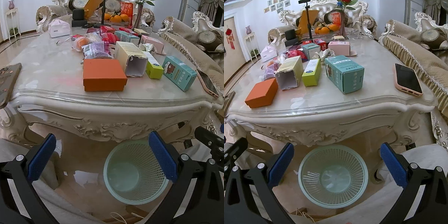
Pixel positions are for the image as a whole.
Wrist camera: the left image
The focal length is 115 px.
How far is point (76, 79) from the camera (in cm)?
21.4
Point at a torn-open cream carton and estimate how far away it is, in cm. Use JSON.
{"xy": [131, 60], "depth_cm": 20.7}
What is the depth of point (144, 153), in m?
0.430
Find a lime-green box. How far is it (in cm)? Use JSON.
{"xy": [153, 68], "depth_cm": 21.9}
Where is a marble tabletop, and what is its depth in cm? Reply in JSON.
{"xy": [50, 64], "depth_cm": 25.1}
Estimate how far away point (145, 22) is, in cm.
123.1
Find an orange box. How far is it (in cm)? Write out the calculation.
Pixel: (104, 77)
Edges: (83, 75), (125, 75)
Size in pixels = 125 − 83 = 42 px
Real size ≈ 7.0 cm
Distance = focal length × real size ÷ size in pixels = 115 × 7.0 ÷ 42 = 19.2 cm
